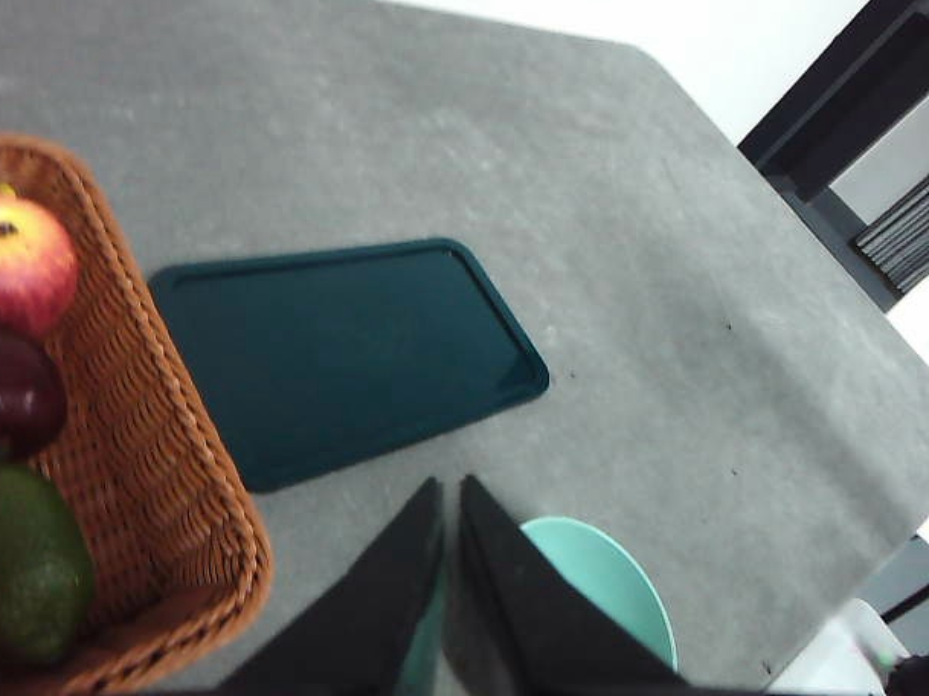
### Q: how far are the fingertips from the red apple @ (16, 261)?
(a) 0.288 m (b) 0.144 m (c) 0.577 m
a

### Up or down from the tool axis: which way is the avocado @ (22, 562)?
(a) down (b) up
a

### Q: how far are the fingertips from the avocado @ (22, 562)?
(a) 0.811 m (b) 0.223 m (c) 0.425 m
b

